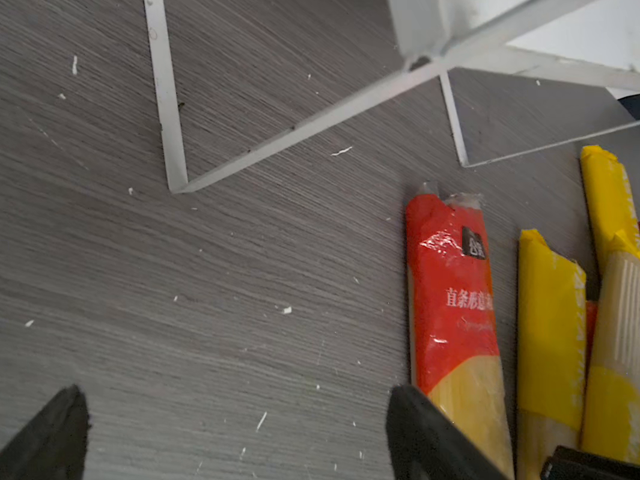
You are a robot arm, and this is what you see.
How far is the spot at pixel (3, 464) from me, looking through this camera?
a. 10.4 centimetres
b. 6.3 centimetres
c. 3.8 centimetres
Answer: b. 6.3 centimetres
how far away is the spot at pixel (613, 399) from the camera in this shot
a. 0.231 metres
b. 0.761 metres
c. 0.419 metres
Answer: c. 0.419 metres
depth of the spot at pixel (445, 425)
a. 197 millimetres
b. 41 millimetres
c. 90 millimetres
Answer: c. 90 millimetres
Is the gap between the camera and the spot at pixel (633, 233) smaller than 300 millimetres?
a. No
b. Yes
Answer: a. No
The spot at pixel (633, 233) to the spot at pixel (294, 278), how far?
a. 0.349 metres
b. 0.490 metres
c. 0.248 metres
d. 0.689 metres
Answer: b. 0.490 metres
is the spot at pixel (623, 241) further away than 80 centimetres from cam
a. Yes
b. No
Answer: b. No
